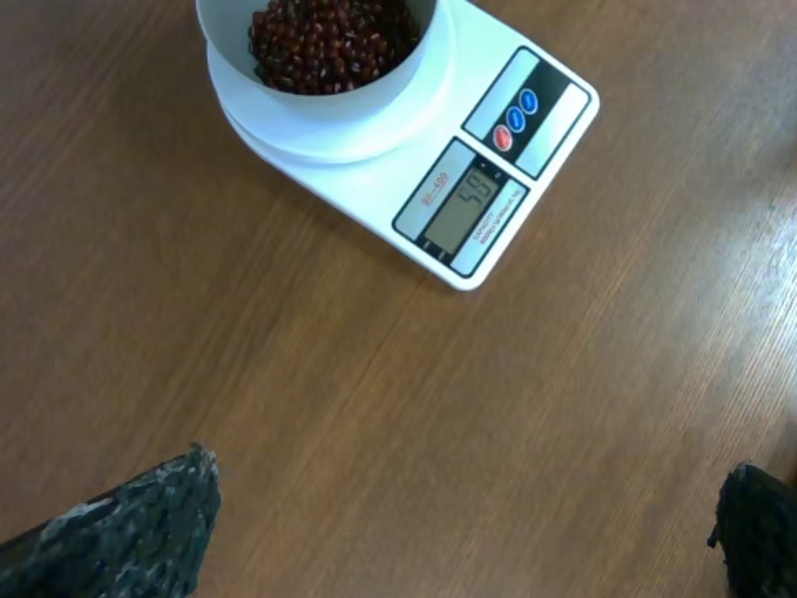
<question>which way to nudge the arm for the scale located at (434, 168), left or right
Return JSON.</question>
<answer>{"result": "left"}</answer>
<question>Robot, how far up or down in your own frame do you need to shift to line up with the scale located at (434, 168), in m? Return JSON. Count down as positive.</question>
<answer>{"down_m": -0.002}</answer>
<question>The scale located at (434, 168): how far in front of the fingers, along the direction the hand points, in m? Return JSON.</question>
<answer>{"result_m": 0.248}</answer>
